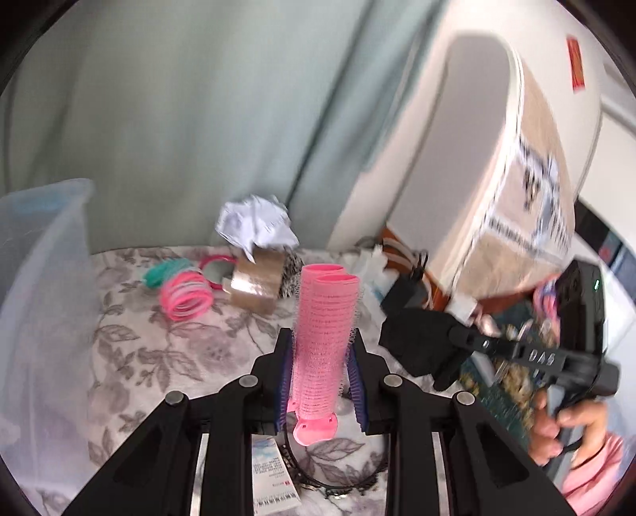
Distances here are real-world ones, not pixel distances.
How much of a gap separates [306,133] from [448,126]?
0.248m

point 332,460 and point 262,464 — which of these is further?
point 332,460

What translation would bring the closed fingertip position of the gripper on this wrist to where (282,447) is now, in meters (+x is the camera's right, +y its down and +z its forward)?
(-0.033, 0.137, 0.064)

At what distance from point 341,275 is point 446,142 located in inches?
14.76

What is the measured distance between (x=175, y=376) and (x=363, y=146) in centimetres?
40.5

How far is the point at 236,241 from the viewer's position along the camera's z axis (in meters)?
0.305

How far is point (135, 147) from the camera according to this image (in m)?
0.220

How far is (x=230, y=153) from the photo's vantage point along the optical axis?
28.3 centimetres

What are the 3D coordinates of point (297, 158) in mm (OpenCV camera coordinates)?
(-26, -157, 310)

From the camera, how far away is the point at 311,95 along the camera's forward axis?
24.6cm

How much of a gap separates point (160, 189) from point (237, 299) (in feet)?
0.641

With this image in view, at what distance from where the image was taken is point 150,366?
0.209 m

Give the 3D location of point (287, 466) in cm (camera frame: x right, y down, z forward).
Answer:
(-2.8, 18.6, 17.8)

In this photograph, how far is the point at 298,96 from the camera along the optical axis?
0.243 metres

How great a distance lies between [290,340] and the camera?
10.9 centimetres

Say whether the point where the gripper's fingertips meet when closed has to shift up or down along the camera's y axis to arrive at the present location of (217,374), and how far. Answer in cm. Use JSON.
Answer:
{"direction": "down", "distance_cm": 7.7}

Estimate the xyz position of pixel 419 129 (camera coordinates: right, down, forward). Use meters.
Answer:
(0.200, -0.276, 0.383)

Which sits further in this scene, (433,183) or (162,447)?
(433,183)

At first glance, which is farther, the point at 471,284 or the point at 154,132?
the point at 471,284

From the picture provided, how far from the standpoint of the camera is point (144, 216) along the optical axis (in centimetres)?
29.4

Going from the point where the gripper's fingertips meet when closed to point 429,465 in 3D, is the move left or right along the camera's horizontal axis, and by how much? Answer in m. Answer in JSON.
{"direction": "right", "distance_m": 0.028}

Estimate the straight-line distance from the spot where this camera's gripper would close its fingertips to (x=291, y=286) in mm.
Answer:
216

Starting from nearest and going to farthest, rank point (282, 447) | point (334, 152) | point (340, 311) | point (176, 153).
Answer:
point (340, 311), point (282, 447), point (176, 153), point (334, 152)

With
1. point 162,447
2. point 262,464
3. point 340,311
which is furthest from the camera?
point 262,464

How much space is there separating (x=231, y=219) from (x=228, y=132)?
115 mm

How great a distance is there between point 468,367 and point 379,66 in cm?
60.2

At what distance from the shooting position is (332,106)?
0.282 metres
